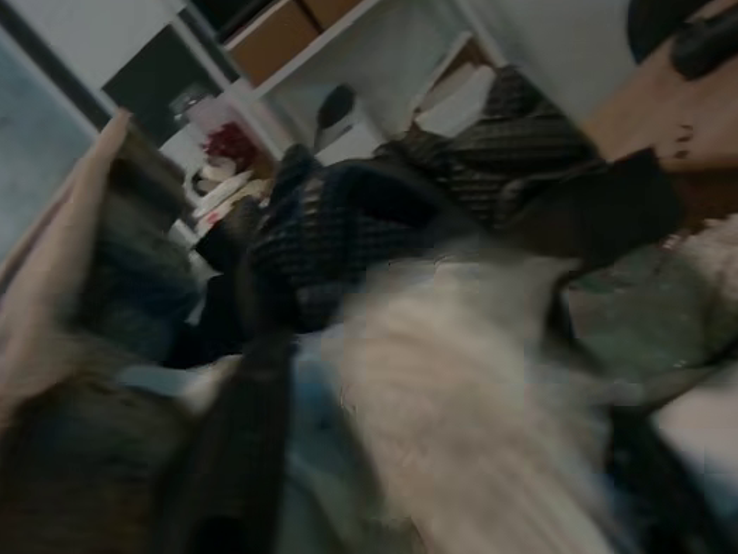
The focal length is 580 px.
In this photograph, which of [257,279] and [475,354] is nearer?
[475,354]

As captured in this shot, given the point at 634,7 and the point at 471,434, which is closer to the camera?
the point at 471,434

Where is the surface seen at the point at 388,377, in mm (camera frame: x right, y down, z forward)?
(3, 14, 84)

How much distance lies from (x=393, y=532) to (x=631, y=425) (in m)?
0.03

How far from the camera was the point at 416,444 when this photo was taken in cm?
7.5

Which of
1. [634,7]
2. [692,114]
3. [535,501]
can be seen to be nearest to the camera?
[535,501]

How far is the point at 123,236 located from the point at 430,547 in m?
0.10

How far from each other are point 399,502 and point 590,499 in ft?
0.08

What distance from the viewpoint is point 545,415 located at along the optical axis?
7.2cm

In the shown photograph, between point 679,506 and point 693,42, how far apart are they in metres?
0.69

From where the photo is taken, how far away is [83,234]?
11.9cm

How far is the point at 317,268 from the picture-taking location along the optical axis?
130mm

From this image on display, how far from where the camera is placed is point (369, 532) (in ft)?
0.25

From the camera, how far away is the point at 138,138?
16.9 cm

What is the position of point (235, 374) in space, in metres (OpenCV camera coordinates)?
(-0.020, 0.015, 0.087)

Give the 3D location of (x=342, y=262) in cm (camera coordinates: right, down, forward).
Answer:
(-0.6, -0.3, 12.9)

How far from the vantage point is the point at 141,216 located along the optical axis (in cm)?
15.0

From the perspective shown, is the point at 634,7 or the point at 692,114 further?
the point at 634,7

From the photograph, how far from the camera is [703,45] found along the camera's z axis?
610 millimetres

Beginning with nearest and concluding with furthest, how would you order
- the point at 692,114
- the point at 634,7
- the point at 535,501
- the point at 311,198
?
1. the point at 535,501
2. the point at 311,198
3. the point at 692,114
4. the point at 634,7

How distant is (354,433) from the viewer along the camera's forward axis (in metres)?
0.08

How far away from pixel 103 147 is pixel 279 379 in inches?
4.19

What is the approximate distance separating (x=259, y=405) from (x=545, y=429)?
3.8 cm
